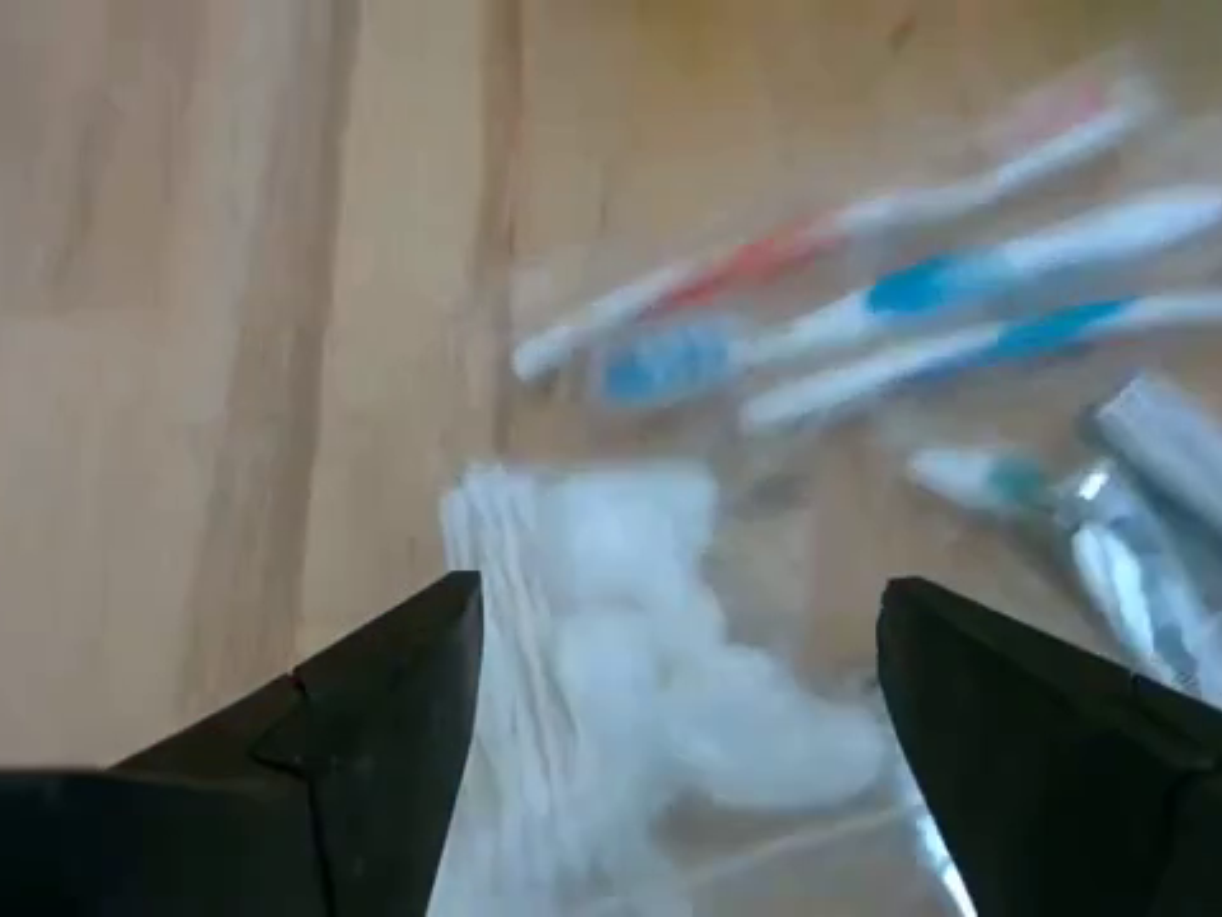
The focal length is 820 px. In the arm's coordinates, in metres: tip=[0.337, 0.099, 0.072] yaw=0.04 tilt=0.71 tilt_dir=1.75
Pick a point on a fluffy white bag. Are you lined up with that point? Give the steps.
Fluffy white bag: pixel (642, 640)
Spot straight below the gripper: (683, 657)
Gap right in the image ~ -0.008 m
Gap up in the image ~ 0.003 m
Image right, in the arm's axes = (cos(yaw), sin(yaw)) = (cos(0.04), sin(0.04)) = (0.999, 0.040)
Image up, in the arm's axes = (-sin(yaw), cos(yaw)) = (-0.040, 0.999)
Move = gap right * image right + gap up * image up = -0.008 * (0.999, 0.040) + 0.003 * (-0.040, 0.999) = (-0.008, 0.003) m
Target = tip + move = (0.337, 0.099) + (-0.008, 0.003) = (0.329, 0.102) m
Length of the move = sqrt((-0.008)**2 + 0.003**2) = 0.009 m
Lined up (within 0.02 m)? 0.009 < 0.02, so yes
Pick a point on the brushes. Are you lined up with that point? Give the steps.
Brushes: pixel (973, 266)
Spot straight below the gripper: (683, 657)
Gap right in the image ~ 0.069 m
Gap up in the image ~ 0.085 m
Image right, in the arm's axes = (cos(yaw), sin(yaw)) = (cos(0.04), sin(0.04)) = (0.999, 0.040)
Image up, in the arm's axes = (-sin(yaw), cos(yaw)) = (-0.040, 0.999)
Move = gap right * image right + gap up * image up = 0.069 * (0.999, 0.040) + 0.085 * (-0.040, 0.999) = (0.066, 0.088) m
Target = tip + move = (0.337, 0.099) + (0.066, 0.088) = (0.403, 0.187) m
Length of the move = sqrt(0.066**2 + 0.088**2) = 0.110 m
Lined up (within 0.02 m)? 0.110 >= 0.02, so no
